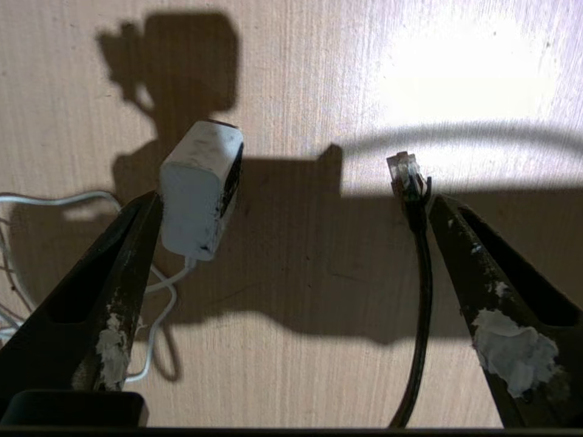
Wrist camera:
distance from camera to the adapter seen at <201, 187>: 0.15 m.
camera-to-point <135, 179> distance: 0.23 m.
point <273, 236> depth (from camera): 0.24 m.
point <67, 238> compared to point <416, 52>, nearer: Point <416, 52>.
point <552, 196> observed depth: 0.22 m.
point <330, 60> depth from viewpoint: 0.20 m.
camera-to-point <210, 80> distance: 0.21 m.
